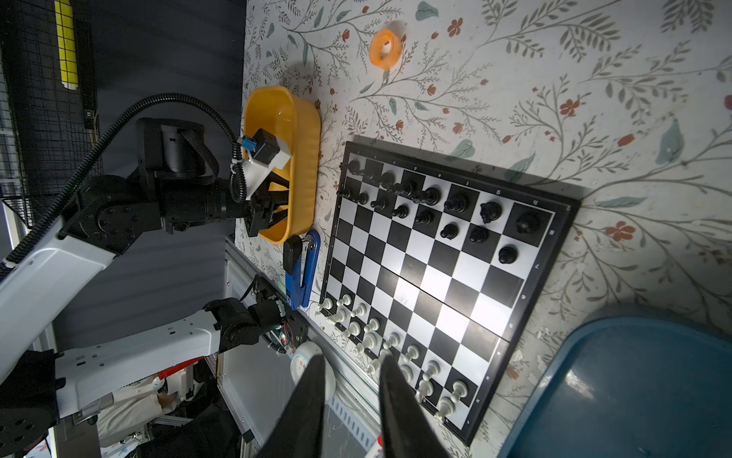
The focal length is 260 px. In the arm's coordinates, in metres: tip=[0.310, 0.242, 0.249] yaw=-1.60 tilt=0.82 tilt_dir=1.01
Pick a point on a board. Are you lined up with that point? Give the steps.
Board: pixel (438, 290)
Spot straight below the gripper: (501, 261)
Offset right in the picture: about -0.065 m
Offset up in the picture: about -0.042 m
Picture right, in the arm's axes = (cos(yaw), sin(yaw)) = (cos(-1.60), sin(-1.60)) = (-0.029, -1.000)
Picture up, in the arm's axes = (-sin(yaw), cos(yaw)) = (1.000, -0.029)
Move = offset right * picture right + offset up * picture up = -0.065 * (-0.029, -1.000) + (-0.042) * (1.000, -0.029) = (-0.040, 0.066) m
New position = tip + move = (0.310, 0.242) + (-0.040, 0.066) = (0.270, 0.308) m
Length of the move = sqrt((-0.040)^2 + 0.066^2) = 0.077 m
Lined up (within 0.02 m)? 0.077 >= 0.02, so no
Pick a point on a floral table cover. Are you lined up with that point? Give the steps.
Floral table cover: pixel (578, 94)
Spot straight below the gripper: (501, 261)
Offset right in the picture: about 0.051 m
Offset up in the picture: about 0.143 m
Picture right, in the arm's axes = (cos(yaw), sin(yaw)) = (cos(-1.60), sin(-1.60)) = (-0.029, -1.000)
Picture up, in the arm's axes = (-sin(yaw), cos(yaw)) = (1.000, -0.029)
Move = offset right * picture right + offset up * picture up = 0.051 * (-0.029, -1.000) + 0.143 * (1.000, -0.029) = (0.142, -0.055) m
New position = tip + move = (0.310, 0.242) + (0.142, -0.055) = (0.452, 0.187) m
Length of the move = sqrt(0.142^2 + (-0.055)^2) = 0.152 m
Lined up (within 0.02 m)? 0.152 >= 0.02, so no
